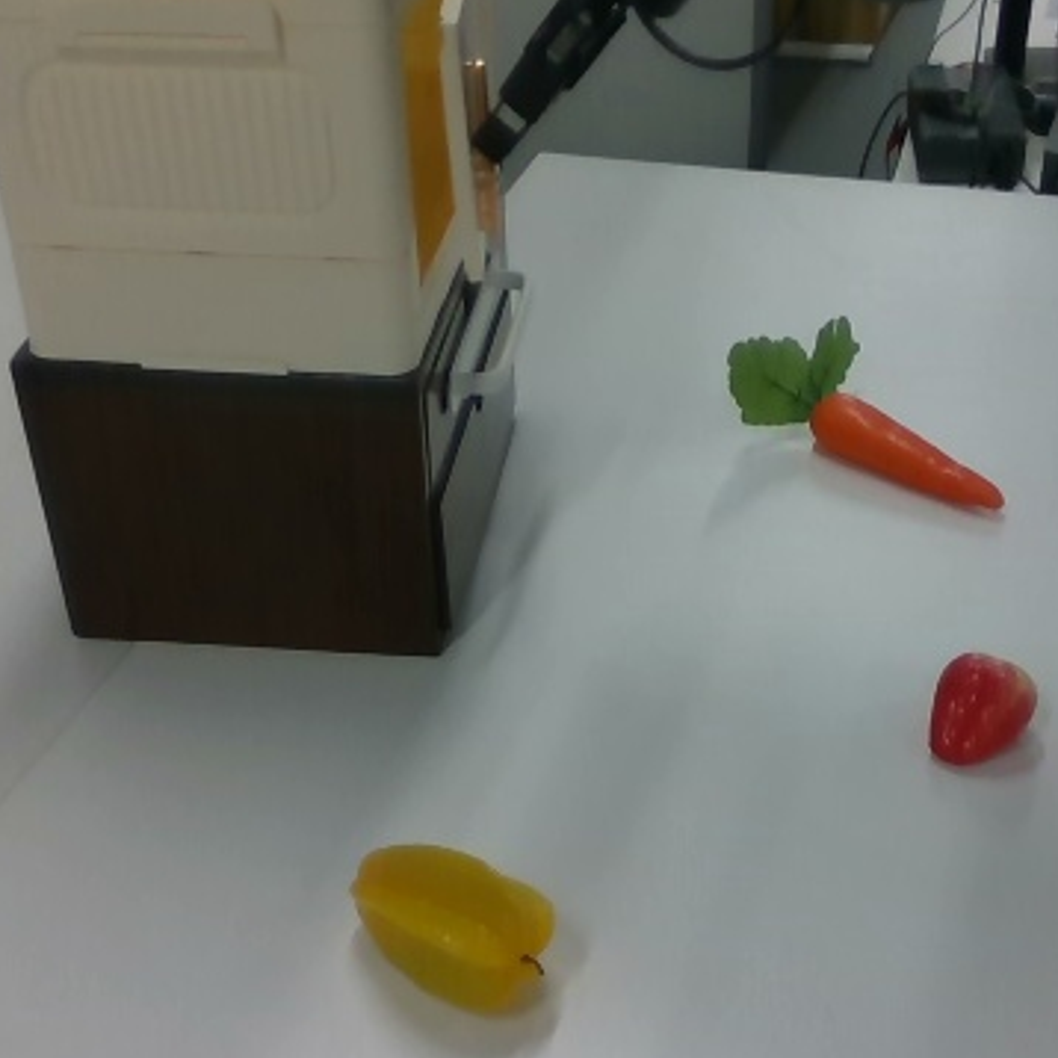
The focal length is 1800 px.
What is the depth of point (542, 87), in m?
0.981
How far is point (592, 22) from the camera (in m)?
0.970
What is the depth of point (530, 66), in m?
0.972
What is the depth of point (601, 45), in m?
0.994
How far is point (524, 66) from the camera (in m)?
0.975
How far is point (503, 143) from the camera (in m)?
1.041
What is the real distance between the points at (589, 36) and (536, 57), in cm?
3.2
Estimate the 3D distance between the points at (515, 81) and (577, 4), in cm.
5.4
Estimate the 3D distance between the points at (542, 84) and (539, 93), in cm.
0.8
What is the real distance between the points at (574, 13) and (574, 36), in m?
0.013
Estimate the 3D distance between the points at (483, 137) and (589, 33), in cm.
10.1
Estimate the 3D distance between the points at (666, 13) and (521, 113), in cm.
10.3
